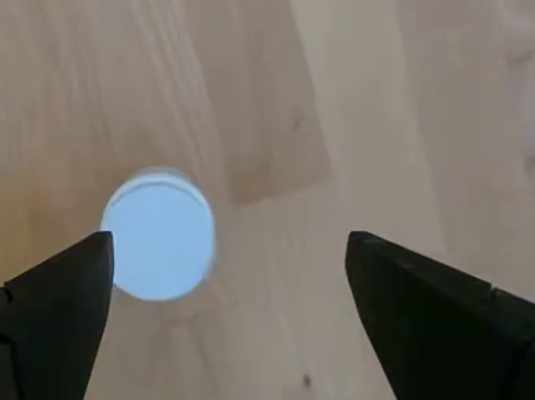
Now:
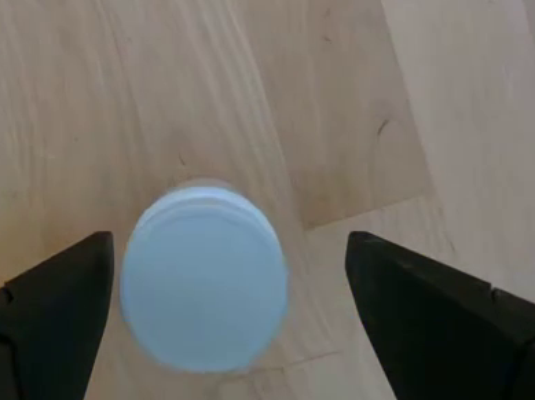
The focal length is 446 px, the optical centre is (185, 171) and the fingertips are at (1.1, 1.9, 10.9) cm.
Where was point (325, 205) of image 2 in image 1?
[250, 187]
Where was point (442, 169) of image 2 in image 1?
[340, 161]
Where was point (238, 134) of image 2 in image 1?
[185, 128]
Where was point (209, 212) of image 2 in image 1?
[162, 190]
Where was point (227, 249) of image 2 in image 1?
[174, 217]
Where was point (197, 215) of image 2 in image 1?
[154, 192]
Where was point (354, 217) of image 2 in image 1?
[273, 198]
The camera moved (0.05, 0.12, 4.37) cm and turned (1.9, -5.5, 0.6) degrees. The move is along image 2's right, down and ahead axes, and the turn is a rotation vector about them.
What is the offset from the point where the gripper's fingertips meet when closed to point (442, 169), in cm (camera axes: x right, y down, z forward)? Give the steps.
In image 1: (340, 161)
Lens distortion: small
With the camera's turn undone = (340, 161) rotated by (-1.9, 5.5, -0.6) degrees = (390, 174)
Parallax in x = 390 − 442 = -52 px
Pixels from centre = 390 − 185 = 205 px
Depth = (focal length × move right − pixels from centre × move ahead) / parallax = (446 × 0.05 − 205 × 4.37) / (-52) = (22.3 − 895.85) / (-52) = -873.55 / (-52) = 16.8 cm
Right of the camera = (x − centre x) × depth / focal length = (442 − 185) × 16.8 / 446 = 9.7 cm
Down from the camera = (y − centre y) × depth / focal length = (169 − 171) × 16.8 / 446 = -0.1 cm
Offset = (right, down, depth) − fingertips = (9.7, -0.1, 16.8) − (1.1, 1.9, 10.9) = (8.6, -2.0, 5.9) cm
Between the fingers? no
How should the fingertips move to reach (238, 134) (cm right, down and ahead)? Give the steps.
In image 1: (185, 128)
Lens distortion: small
With the camera's turn undone = (185, 128) rotated by (-1.9, 5.5, -0.6) degrees = (228, 143)
Parallax in x = 228 − 238 = -10 px
Pixels from centre = 228 − 185 = 43 px
Depth = (focal length × move right − pixels from centre × move ahead) / parallax = (446 × 0.05 − 43 × 4.37) / (-10) = (22.3 − 187.91) / (-10) = -165.61 / (-10) = 16.6 cm
Right of the camera = (x − centre x) × depth / focal length = (238 − 185) × 16.6 / 446 = 2.0 cm
Down from the camera = (y − centre y) × depth / focal length = (134 − 171) × 16.6 / 446 = -1.4 cm
Offset = (right, down, depth) − fingertips = (2.0, -1.4, 16.6) − (1.1, 1.9, 10.9) = (0.9, -3.3, 5.7) cm
Between the fingers? no
